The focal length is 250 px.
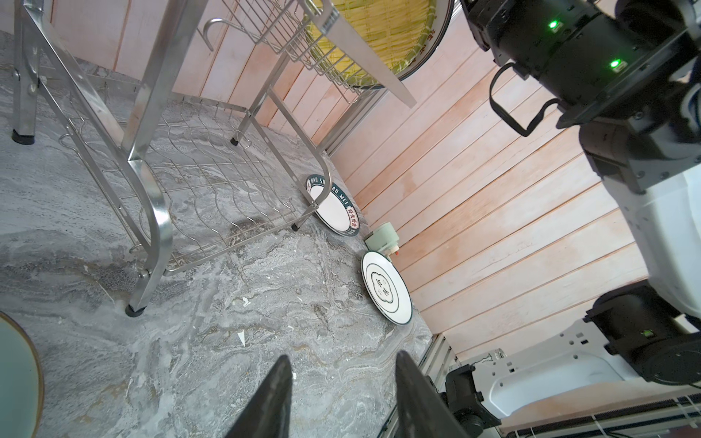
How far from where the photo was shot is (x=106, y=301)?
25.8 cm

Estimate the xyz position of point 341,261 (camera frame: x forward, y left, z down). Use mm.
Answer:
(602, 4, 83)

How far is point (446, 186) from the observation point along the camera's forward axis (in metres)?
0.766

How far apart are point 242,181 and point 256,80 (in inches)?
10.92

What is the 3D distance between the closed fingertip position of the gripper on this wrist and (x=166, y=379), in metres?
0.268

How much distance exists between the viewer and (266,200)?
0.526m

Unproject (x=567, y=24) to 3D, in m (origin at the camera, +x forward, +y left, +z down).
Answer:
(0.210, -0.192, -0.161)

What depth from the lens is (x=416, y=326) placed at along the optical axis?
68.9cm

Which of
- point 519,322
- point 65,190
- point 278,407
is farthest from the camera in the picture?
point 519,322

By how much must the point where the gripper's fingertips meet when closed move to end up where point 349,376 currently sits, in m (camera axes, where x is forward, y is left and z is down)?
(0.335, -0.011, 0.194)

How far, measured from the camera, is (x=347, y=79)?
0.347 m

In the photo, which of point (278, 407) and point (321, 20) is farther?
point (321, 20)

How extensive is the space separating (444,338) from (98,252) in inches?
32.72

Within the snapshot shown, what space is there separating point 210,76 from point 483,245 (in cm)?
81.4

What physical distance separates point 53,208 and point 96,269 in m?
0.080

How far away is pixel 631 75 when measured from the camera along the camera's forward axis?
0.648 ft

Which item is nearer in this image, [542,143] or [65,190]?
[65,190]

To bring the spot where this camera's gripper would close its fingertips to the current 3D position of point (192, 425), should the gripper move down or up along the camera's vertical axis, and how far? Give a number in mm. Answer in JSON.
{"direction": "down", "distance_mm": 141}

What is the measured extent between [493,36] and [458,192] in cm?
54.9

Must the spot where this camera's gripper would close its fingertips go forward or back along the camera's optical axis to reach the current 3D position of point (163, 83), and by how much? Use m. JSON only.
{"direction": "forward", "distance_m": 0.073}

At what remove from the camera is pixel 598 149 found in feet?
0.803

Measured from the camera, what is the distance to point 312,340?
0.416m

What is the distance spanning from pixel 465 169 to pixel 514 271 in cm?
30.3

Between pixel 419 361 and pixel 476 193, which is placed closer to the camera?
pixel 419 361

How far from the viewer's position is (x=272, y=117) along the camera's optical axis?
72.5 centimetres

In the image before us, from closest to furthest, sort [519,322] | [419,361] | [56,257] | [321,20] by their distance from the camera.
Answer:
[321,20]
[56,257]
[419,361]
[519,322]

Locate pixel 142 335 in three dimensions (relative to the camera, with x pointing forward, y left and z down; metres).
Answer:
(0.264, 0.217, 0.110)
